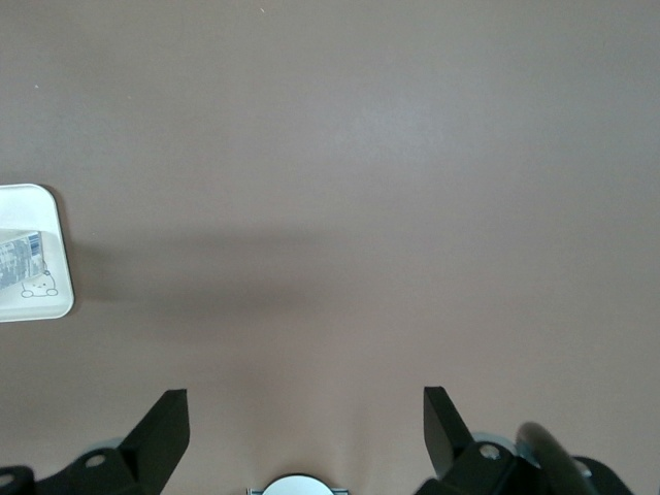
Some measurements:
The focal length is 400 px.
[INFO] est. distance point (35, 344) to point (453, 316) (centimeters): 71.5
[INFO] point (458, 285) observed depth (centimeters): 66.3
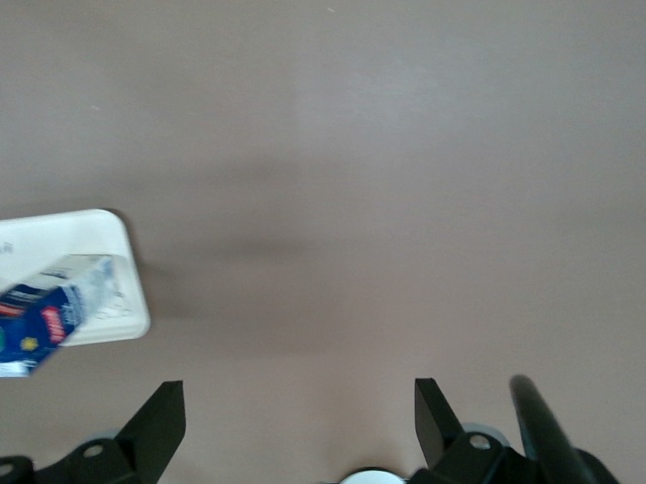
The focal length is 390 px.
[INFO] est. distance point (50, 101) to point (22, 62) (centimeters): 5.8
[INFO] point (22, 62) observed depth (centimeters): 54.0
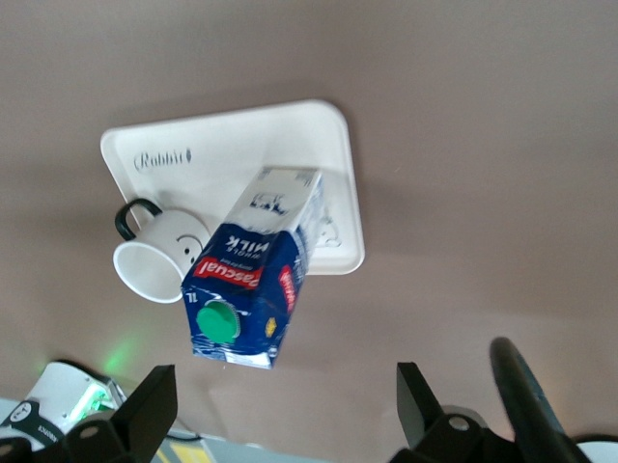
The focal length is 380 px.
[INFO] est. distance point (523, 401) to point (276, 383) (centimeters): 64.7
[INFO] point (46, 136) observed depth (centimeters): 47.9
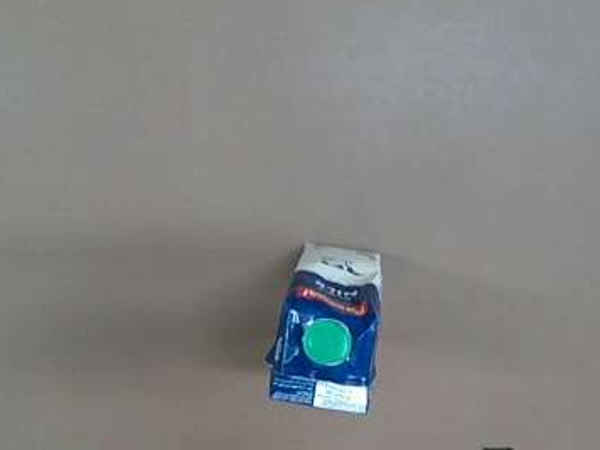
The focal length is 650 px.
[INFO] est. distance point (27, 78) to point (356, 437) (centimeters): 49.1
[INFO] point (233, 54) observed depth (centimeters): 63.4
